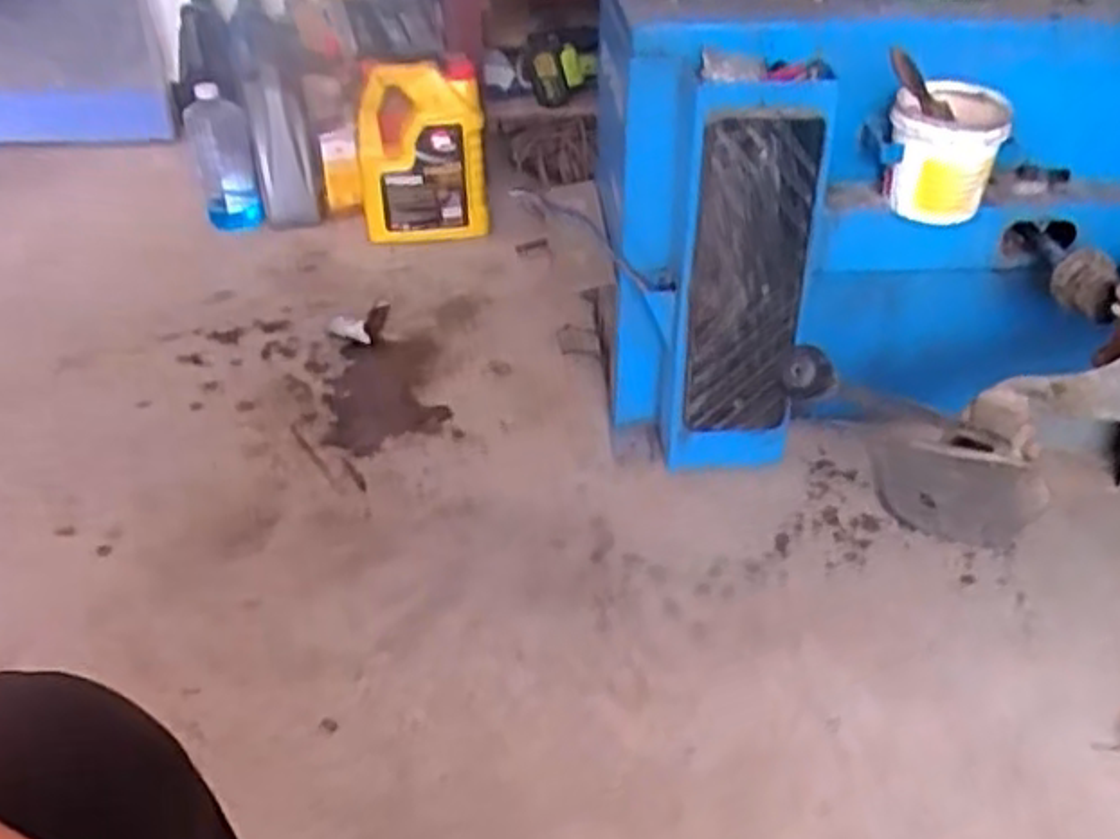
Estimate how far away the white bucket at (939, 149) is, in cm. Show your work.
Opposite edges: (949, 80), (949, 226)
Actual size ≈ 16.6 cm
Apparent size = 226 − 80 = 146 px
Focal length ≈ 1030 px
Depth = focal length × actual size ÷ apparent size = 1030 × 16.6 ÷ 146 = 117.1 cm
